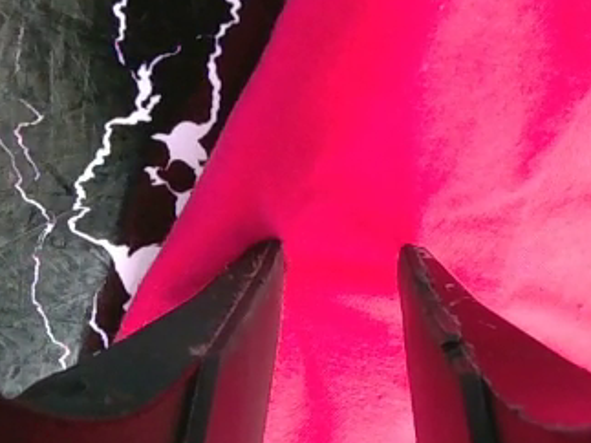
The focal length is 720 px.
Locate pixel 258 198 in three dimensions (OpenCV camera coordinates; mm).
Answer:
(-7, -5, 139)

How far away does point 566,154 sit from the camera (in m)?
0.155

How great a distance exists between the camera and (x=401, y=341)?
0.173m

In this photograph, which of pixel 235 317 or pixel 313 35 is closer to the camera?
pixel 235 317

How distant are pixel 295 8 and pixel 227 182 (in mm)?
35

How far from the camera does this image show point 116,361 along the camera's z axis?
0.281 feet

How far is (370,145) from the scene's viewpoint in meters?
0.138

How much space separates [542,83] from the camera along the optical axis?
0.463 ft

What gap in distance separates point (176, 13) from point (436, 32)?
4.6 centimetres

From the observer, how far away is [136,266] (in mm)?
147

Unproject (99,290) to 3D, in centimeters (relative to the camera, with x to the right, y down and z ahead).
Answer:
(-3.9, 1.4, 14.8)

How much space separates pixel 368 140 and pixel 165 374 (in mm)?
71

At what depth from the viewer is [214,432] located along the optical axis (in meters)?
0.085

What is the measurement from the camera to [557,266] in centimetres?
17.9

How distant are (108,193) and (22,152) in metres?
0.017

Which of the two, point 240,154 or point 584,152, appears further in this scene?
point 584,152

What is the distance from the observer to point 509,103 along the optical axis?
142 millimetres

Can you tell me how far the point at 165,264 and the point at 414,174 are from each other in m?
0.053

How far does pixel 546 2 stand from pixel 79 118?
8.9 cm

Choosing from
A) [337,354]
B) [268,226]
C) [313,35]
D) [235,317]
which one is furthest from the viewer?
[337,354]

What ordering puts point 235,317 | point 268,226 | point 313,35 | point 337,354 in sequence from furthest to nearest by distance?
point 337,354
point 268,226
point 313,35
point 235,317

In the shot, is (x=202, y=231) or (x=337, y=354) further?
(x=337, y=354)

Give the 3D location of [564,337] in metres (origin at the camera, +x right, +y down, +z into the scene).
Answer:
(0.075, 0.032, 0.195)
